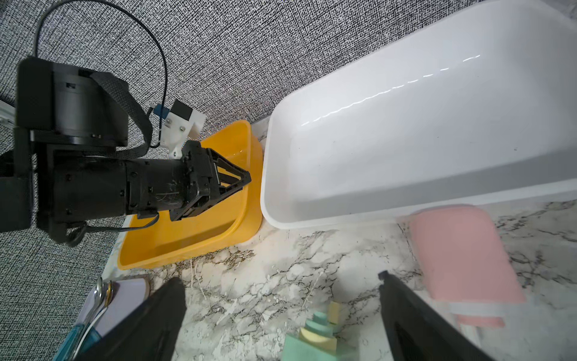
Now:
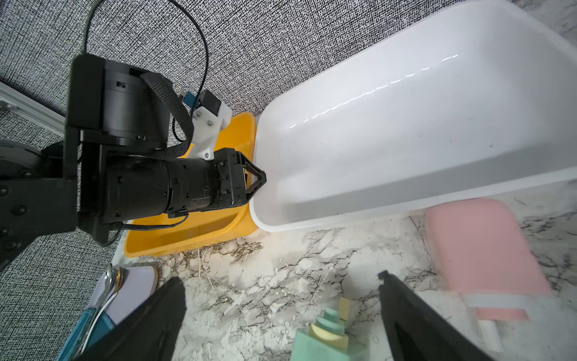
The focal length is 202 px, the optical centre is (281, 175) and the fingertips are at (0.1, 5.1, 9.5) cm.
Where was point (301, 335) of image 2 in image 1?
[290, 339]
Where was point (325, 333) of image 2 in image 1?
[313, 336]
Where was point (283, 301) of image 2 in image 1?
[275, 308]
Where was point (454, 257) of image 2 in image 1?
[436, 264]
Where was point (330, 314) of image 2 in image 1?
[318, 317]
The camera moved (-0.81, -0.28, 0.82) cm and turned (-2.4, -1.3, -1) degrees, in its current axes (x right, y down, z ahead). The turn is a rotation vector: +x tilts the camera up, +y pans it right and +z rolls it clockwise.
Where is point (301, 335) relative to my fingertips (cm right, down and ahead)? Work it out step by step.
Same point in image 1: (290, 339)
Lens distortion: small
With the camera's turn undone = (290, 339) rotated by (2.4, 1.3, 1) degrees = (292, 326)
Disparity in x = 292 - 301 = -9 px, too small to triangulate
Depth by eye ≈ 18.4 cm
Right of the camera ≈ 1.9 cm
Down from the camera ≈ 13.7 cm
From the fingertips = (right, down, depth) - fingertips = (1.9, 13.7, 18.4) - (0.1, 5.1, 9.5) = (1.8, 8.6, 8.9) cm
Would the fingertips close on that exact spot? no
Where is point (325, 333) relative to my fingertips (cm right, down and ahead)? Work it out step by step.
Same point in image 1: (313, 336)
Lens distortion: small
With the camera's turn undone = (313, 336) rotated by (2.4, 1.3, 1) degrees = (314, 324)
Disparity in x = 314 - 325 = -11 px
Pixels from centre = 314 - 281 = 33 px
Depth = (focal length * move right - pixels from centre * move ahead) / disparity = (202 * (-0.81) - 33 * 0.82) / (-11) = (-163.62 - 27.06) / (-11) = -190.68 / (-11) = 17.3 cm
Right of the camera ≈ 3.8 cm
Down from the camera ≈ 12.6 cm
From the fingertips = (right, down, depth) - fingertips = (3.8, 12.6, 17.3) - (0.1, 5.1, 9.5) = (3.7, 7.5, 7.8) cm
Would the fingertips close on that exact spot? no
